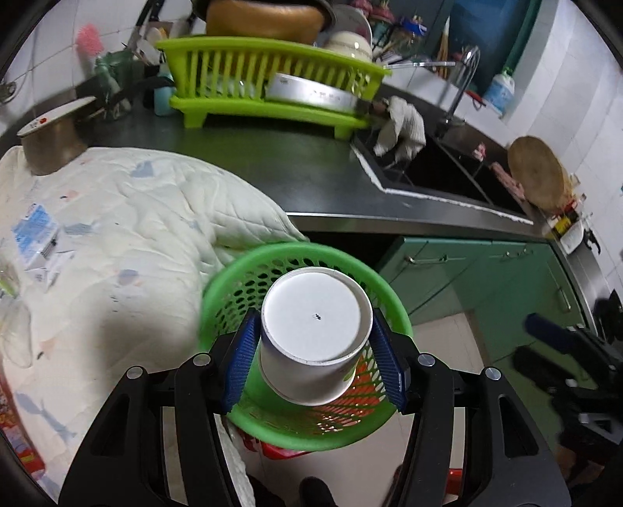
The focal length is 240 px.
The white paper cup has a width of 1.9 inches.
